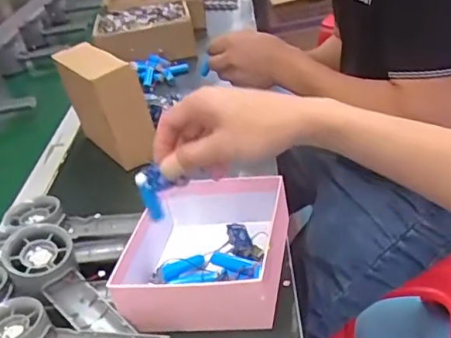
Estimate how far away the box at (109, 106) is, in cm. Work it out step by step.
Opposite edges: (83, 42), (134, 169)
Actual size ≈ 19.1 cm
Size in the image = √((134 - 83)² + (169 - 42)²) = 137 px
Focal length ≈ 540 px
Distance = focal length · actual size / size in the image = 540 · 19.1 / 137 = 75.3 cm
